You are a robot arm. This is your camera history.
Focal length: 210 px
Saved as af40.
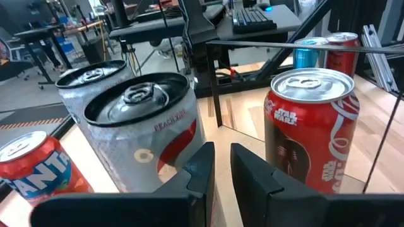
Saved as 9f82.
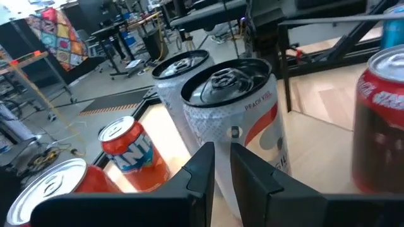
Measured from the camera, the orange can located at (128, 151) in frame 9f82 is 0.283 m away.
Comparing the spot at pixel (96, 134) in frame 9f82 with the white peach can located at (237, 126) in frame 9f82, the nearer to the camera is the white peach can located at (237, 126) in frame 9f82.
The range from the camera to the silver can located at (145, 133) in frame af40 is 0.103 m.
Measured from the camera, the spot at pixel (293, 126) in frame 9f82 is 0.291 m away.
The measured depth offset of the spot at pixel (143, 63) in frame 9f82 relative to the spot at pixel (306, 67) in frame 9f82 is 3.626 m.
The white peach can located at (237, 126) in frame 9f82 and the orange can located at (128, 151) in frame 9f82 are 0.219 m apart.
